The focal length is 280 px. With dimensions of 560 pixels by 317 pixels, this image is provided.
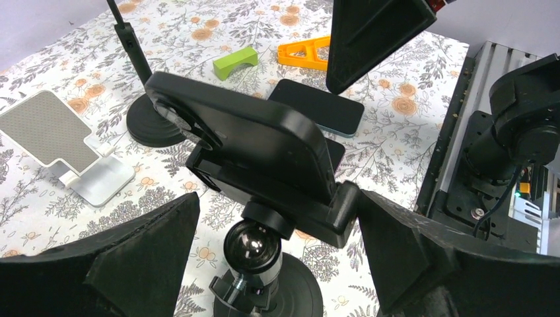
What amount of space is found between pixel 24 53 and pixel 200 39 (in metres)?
0.324

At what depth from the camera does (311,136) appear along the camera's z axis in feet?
0.262

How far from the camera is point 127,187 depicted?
0.374m

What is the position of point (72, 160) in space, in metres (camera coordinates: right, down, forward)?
(-0.245, -0.001, 0.329)

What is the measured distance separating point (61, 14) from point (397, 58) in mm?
654

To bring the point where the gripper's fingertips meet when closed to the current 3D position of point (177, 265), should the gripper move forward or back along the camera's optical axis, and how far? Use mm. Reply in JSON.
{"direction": "back", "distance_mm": 29}

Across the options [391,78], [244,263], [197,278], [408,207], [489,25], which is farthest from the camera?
[489,25]

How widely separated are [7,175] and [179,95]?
0.448m

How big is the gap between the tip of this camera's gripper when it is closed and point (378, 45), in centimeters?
11.4

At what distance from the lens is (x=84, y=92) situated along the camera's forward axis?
471 mm

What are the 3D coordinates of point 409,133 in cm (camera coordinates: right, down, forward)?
(19.5, -4.3, 43.1)

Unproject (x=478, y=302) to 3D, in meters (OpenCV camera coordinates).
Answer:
(0.042, 0.030, 0.060)

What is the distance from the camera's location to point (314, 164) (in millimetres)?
89

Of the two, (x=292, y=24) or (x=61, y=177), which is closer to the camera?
(x=61, y=177)

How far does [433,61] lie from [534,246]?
0.346 m

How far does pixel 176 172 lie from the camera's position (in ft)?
1.273

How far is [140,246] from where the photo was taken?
88 mm

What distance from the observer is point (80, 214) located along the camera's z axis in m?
0.352

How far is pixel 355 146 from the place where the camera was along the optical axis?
415 mm

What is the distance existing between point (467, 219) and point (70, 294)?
1.311 ft

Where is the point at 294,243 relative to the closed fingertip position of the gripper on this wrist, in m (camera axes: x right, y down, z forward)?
(0.018, 0.078, 0.187)

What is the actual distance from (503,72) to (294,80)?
1.264 ft

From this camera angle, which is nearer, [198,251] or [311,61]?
[198,251]

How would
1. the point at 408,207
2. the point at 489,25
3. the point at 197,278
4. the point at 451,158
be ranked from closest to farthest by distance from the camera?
1. the point at 197,278
2. the point at 408,207
3. the point at 451,158
4. the point at 489,25

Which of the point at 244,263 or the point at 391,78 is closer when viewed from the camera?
the point at 244,263

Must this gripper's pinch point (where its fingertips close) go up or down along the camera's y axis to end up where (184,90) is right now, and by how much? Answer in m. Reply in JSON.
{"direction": "up", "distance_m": 0.042}

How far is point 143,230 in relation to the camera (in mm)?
91
